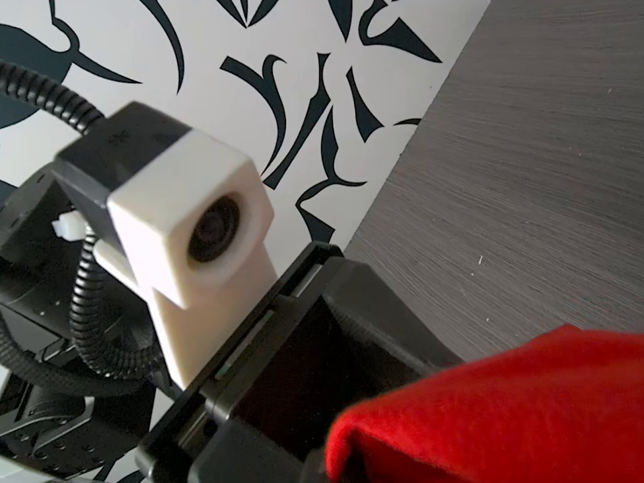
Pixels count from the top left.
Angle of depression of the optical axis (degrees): 30°
